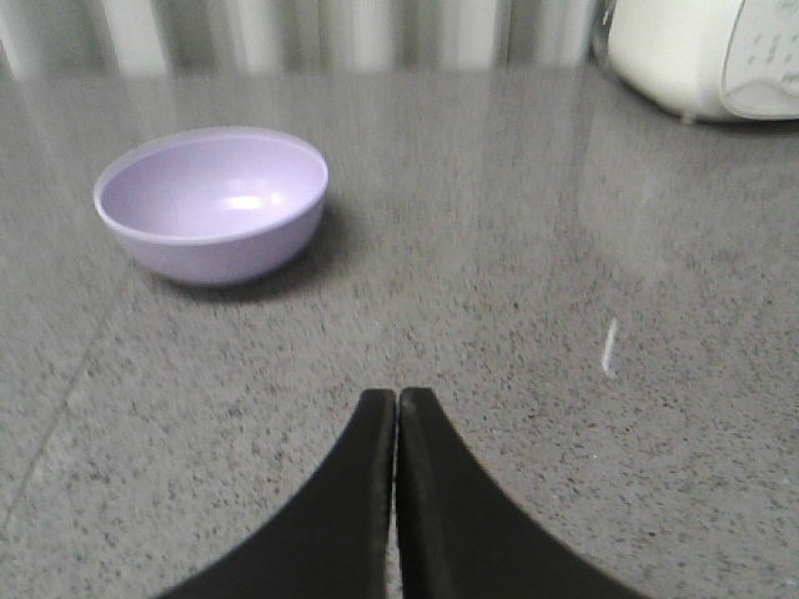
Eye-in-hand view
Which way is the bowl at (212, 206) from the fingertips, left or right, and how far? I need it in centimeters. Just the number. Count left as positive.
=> 12.0
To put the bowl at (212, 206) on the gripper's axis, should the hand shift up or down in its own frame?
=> down
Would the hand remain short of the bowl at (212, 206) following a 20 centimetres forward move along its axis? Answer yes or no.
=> Yes.
